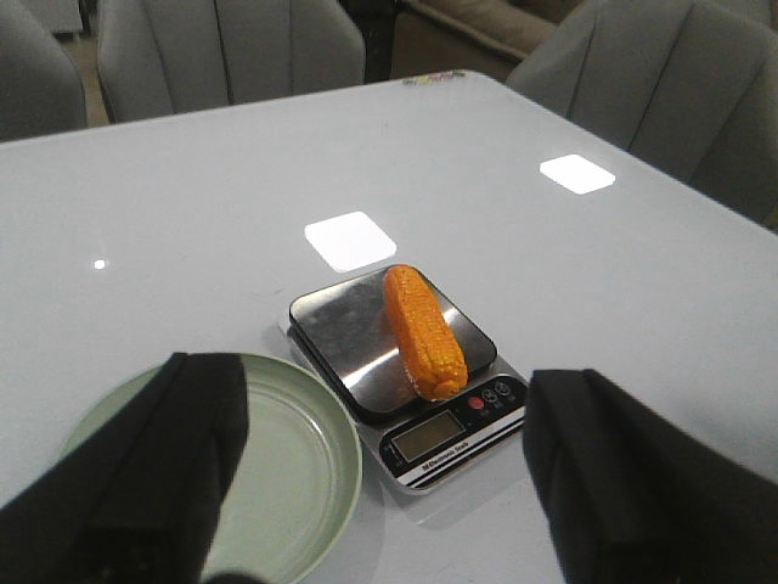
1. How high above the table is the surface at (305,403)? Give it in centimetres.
About 1.5 centimetres
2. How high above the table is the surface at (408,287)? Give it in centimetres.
About 7.7 centimetres
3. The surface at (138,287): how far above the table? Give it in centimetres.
About 0.0 centimetres
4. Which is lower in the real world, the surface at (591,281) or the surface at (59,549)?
The surface at (591,281)
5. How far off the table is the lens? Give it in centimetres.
About 38.5 centimetres
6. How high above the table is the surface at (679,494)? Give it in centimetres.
About 32.0 centimetres
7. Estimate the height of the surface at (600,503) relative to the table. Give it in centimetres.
About 31.5 centimetres
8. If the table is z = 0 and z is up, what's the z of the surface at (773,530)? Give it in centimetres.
About 32.7 centimetres
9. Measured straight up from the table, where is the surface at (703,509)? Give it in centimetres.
About 32.3 centimetres
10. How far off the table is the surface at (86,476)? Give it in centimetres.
About 31.3 centimetres
